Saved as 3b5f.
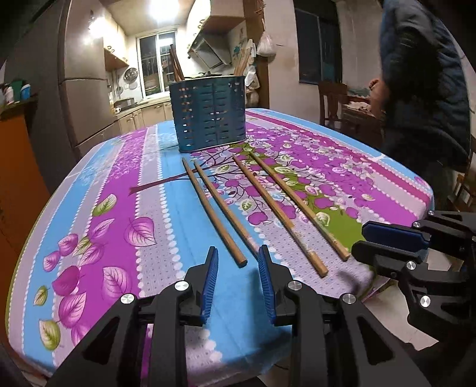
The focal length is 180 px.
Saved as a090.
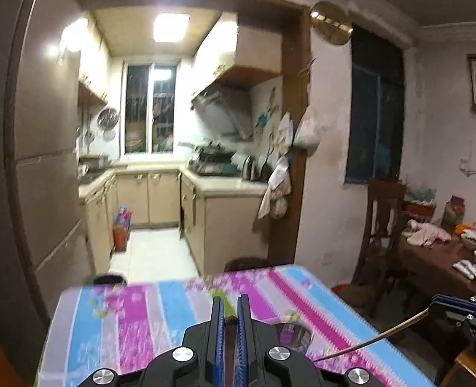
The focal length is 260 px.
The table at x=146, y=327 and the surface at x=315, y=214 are 1451 millimeters apart.
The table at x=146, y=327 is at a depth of 510 millimeters.
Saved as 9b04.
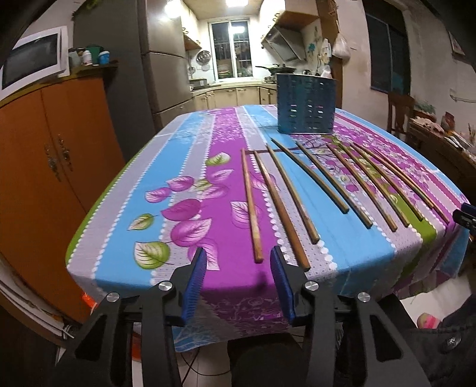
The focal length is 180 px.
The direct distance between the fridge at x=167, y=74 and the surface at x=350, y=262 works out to 1163 millimeters.
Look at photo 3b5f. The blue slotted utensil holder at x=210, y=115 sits 314 millimeters from the camera.
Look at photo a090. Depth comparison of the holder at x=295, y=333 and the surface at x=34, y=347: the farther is the surface at x=34, y=347.
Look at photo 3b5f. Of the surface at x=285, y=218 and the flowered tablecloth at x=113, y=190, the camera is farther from the flowered tablecloth at x=113, y=190.
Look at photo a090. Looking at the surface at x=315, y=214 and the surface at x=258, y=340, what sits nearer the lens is the surface at x=258, y=340.
